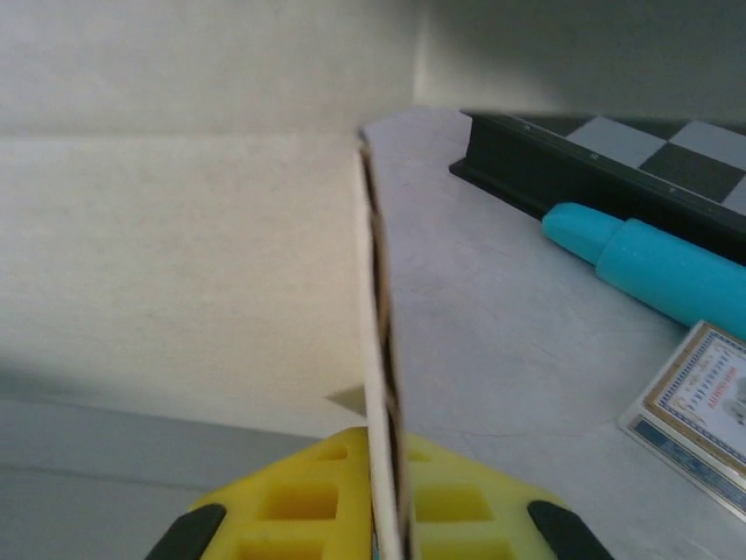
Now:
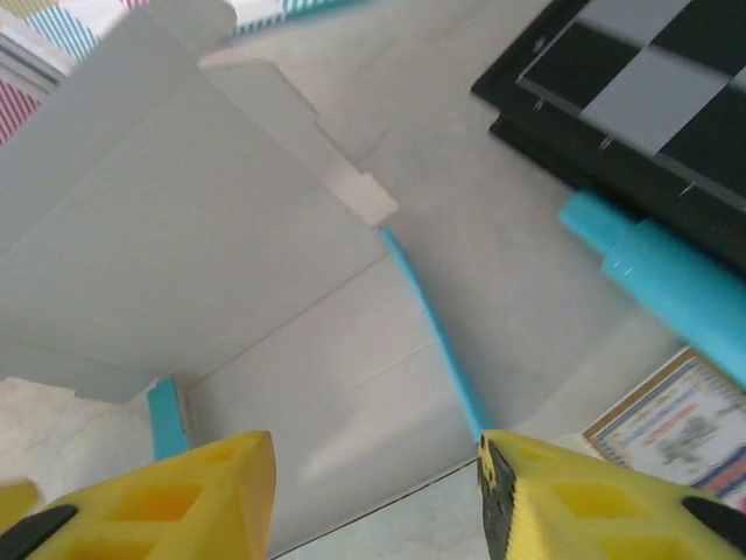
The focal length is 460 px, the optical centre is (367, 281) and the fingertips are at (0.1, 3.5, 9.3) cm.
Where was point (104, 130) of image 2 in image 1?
out of view
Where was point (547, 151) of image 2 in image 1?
[536, 161]
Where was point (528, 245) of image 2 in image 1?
[507, 253]
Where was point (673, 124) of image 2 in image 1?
[641, 155]
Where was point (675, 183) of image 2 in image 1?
[662, 184]
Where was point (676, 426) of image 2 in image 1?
[730, 388]
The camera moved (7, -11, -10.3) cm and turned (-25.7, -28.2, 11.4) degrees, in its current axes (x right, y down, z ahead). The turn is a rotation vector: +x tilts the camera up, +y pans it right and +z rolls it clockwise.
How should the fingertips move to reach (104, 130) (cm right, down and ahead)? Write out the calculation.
Match in image 1: out of view, so can't triangulate
Depth by eye ≈ 17.3 cm
Right of the camera ≈ -10.0 cm
Down from the camera ≈ -5.8 cm
Offset = (right, down, depth) - fingertips = (-10.0, -5.8, 17.3) - (0.1, 3.5, 9.3) = (-10.1, -9.3, 8.0) cm
Between the fingers? no
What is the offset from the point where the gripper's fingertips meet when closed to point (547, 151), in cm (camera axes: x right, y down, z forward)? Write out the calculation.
Match in image 1: (536, 161)
Lens distortion: small
Corrected for the turn = (536, 161) rotated by (25.7, 28.2, -11.4) degrees = (957, -369)
Disparity in y = -369 - 151 = -520 px
Pixels from centre = -369 - 281 = -650 px
Depth = (focal length × move down - pixels from centre × move ahead) / disparity = (460 × (-11) - (-650) × (-10.3)) / (-520) = (-5060 - 6695) / (-520) = -11755 / (-520) = 22.6 cm
Right of the camera = (x - centre x) × depth / focal length = (547 - 367) × 22.6 / 460 = 8.8 cm
Down from the camera = (y - centre y) × depth / focal length = (151 - 281) × 22.6 / 460 = -6.4 cm
Offset = (right, down, depth) - fingertips = (8.8, -6.4, 22.6) - (0.1, 3.5, 9.3) = (8.7, -9.9, 13.3) cm
Between the fingers? no
